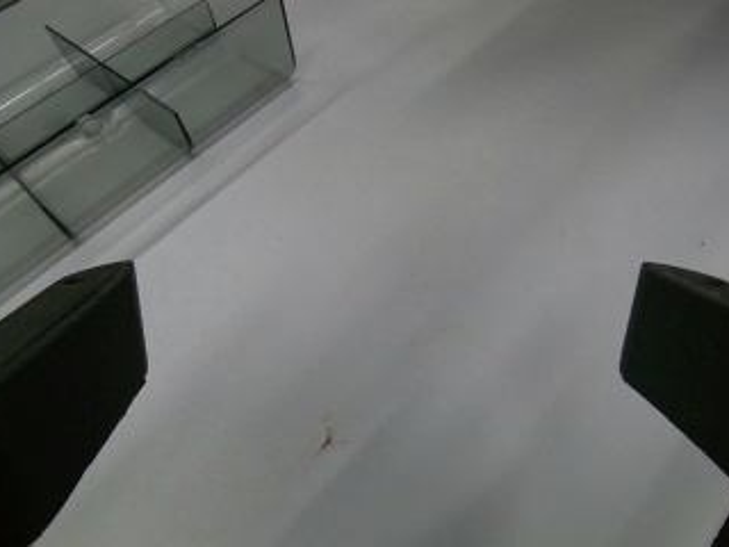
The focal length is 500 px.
Operator: What depth does the camera see the point at (x=431, y=147) at?
Robot: Maybe 20.0 cm.
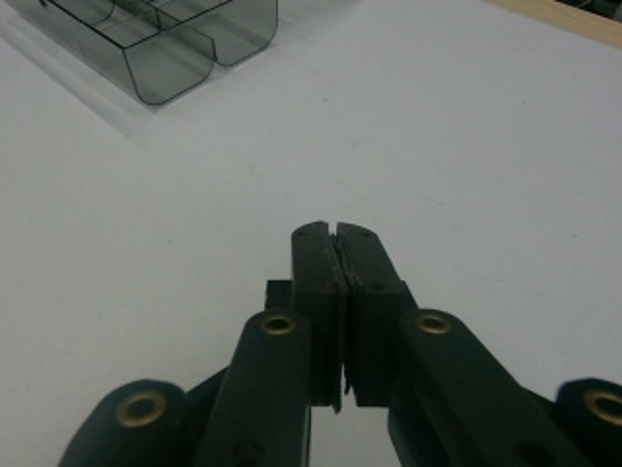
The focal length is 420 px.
Operator: What depth does the camera see the point at (x=609, y=327) at?
Robot: Maybe 18.7 cm.
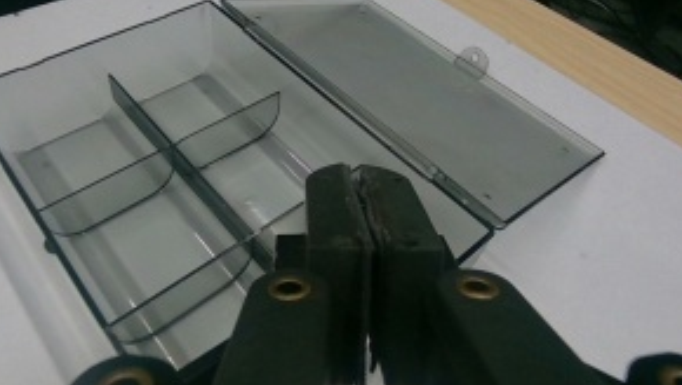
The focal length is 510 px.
Operator: What depth does the camera see the point at (x=532, y=149) at?
Robot: Maybe 27.5 cm.
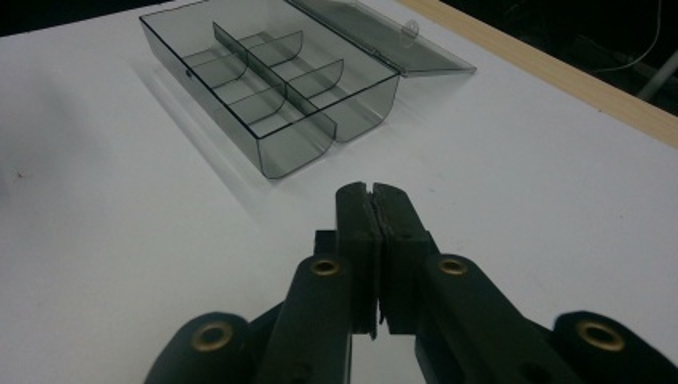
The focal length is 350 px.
Operator: What depth does the camera see the point at (x=518, y=82) at?
Robot: Maybe 33.5 cm.
